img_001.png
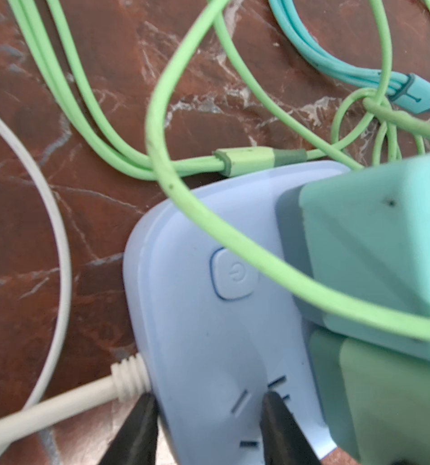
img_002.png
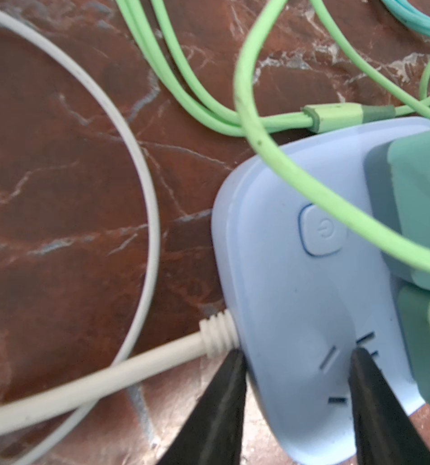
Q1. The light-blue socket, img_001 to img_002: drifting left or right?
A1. right

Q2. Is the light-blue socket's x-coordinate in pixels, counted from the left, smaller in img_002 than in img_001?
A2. no

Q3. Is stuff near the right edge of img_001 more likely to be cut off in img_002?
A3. yes

